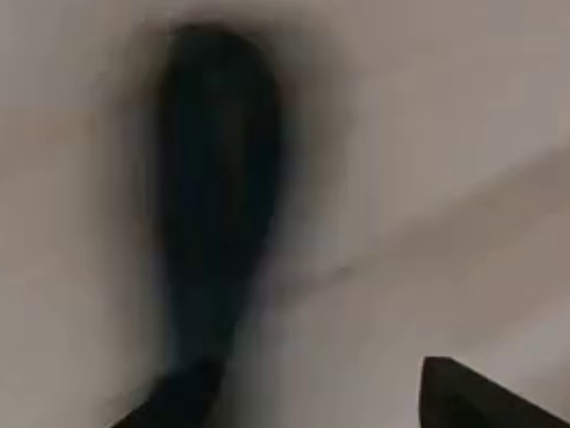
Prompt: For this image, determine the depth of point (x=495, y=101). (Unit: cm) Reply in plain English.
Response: The distance between the lens and point (x=495, y=101) is 16 cm.

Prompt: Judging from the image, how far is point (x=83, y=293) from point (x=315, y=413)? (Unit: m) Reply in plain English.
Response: As the crow flies, point (x=83, y=293) to point (x=315, y=413) is 0.06 m.

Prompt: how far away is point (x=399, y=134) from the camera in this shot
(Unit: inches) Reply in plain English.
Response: The camera sees point (x=399, y=134) at a depth of 6 in.

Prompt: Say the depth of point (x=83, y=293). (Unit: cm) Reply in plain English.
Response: Point (x=83, y=293) has a depth from the camera of 15 cm.

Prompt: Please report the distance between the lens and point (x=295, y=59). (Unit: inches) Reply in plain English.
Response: The estimated depth of point (x=295, y=59) from the camera is 6 in.

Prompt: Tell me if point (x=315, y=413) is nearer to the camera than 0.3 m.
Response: Yes

